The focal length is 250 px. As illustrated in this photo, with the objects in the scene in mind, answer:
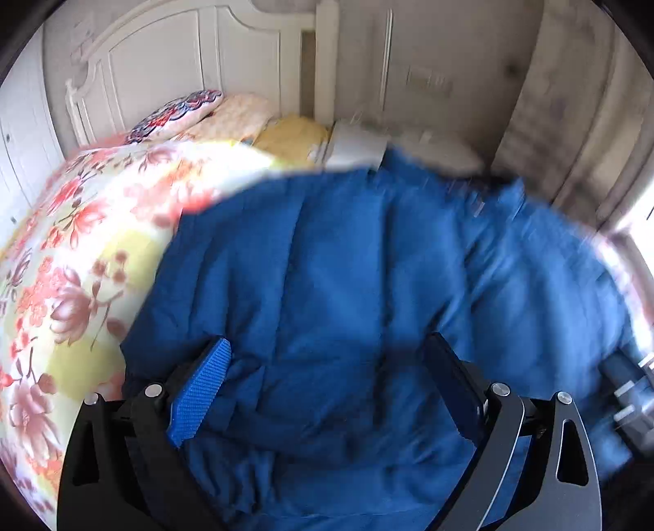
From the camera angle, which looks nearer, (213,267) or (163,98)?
(213,267)

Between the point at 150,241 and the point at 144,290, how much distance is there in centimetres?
5.1

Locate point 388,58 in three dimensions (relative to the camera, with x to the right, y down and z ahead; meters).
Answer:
(0.212, -0.745, 0.639)

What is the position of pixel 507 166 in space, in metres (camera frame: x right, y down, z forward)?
(0.576, -0.331, 0.611)

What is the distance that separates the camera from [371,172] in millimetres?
257

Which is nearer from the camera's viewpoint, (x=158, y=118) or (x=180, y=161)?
(x=180, y=161)

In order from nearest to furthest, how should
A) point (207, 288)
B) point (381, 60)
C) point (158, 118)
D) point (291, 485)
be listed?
point (291, 485), point (207, 288), point (158, 118), point (381, 60)

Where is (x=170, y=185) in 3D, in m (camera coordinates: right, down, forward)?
(-0.178, -0.094, 0.231)

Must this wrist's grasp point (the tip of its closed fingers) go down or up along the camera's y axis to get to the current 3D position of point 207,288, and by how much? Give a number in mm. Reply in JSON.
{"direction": "up", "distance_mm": 24}

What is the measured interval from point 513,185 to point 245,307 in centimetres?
32.8

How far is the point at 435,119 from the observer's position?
801mm

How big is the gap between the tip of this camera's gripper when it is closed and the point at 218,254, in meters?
0.080

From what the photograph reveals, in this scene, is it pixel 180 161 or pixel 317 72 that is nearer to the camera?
pixel 180 161

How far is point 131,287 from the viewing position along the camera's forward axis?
0.169 m

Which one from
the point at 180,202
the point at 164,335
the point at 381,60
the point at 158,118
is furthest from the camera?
the point at 381,60

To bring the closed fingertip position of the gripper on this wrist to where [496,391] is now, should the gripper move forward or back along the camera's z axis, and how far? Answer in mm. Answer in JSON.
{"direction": "back", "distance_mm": 66}

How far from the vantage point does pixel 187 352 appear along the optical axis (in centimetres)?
10.5

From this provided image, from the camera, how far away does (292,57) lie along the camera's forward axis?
64.9cm

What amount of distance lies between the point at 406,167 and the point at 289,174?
0.434 feet

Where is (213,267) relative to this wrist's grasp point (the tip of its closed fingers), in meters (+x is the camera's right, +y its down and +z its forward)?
(-0.066, -0.036, 0.005)

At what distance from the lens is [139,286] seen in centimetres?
17.4

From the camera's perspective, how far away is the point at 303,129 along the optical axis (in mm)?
746

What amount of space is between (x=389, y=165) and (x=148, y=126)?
74.1 cm

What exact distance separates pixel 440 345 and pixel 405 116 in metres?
0.978

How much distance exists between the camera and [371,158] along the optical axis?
640 millimetres

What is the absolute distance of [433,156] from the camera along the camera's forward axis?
0.686m

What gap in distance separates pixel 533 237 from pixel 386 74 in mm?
809
